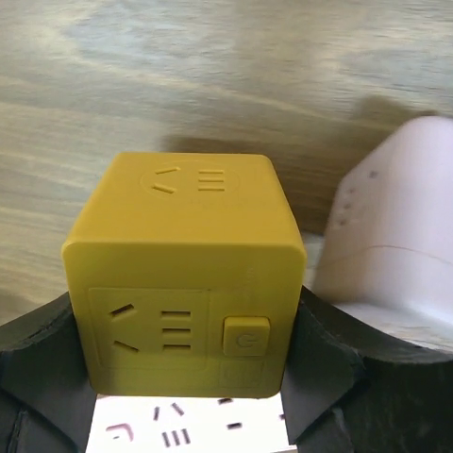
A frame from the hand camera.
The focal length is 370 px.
Suppose the planner flips the frame vertically. Which side, right or left, holds the pale pink adapter?
A) right
B) left
A
Suppose someone at the camera is told the pale pink adapter is rightward of the yellow cube socket. Were they told the truth?
A) yes
B) no
A
